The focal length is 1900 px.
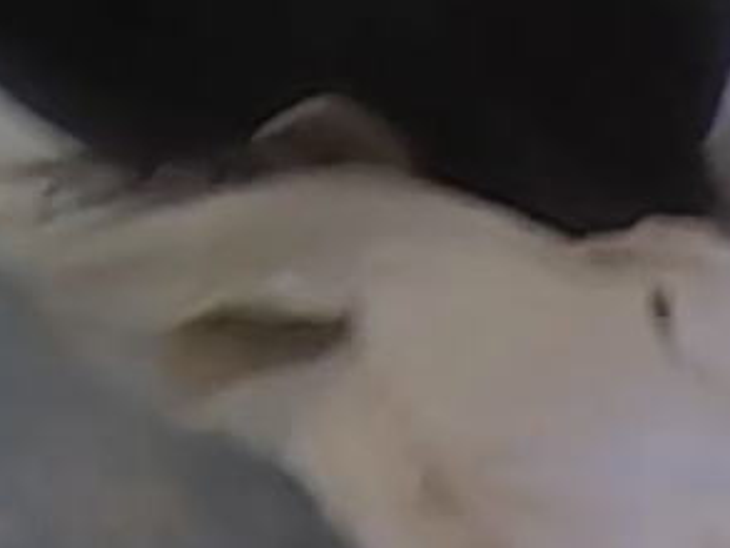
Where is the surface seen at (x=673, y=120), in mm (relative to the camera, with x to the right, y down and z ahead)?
(103, -51, 635)

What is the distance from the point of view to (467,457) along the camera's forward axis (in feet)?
1.751

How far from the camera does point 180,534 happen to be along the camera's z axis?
59.2 centimetres

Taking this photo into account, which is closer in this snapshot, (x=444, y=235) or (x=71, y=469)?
(x=444, y=235)

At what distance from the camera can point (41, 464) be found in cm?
60.7

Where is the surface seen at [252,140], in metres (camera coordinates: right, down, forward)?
(-0.037, -0.044, 0.621)

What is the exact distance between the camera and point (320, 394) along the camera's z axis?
523 mm

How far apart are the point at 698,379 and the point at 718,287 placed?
0.094 feet

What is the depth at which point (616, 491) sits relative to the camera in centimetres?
54.7

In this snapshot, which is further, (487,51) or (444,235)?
(487,51)

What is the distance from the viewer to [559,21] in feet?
2.047

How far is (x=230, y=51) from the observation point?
0.617 meters

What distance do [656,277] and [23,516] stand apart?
21.0 centimetres

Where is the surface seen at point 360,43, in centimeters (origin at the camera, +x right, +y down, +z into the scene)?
(-0.2, -7.6, 62.5)

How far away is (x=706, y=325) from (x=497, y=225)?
0.221 feet

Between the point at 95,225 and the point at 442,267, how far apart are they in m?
0.136

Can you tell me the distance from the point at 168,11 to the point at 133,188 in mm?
59

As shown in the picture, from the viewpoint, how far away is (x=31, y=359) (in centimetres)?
62.2

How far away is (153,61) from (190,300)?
92mm

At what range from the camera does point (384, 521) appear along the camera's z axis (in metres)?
0.523
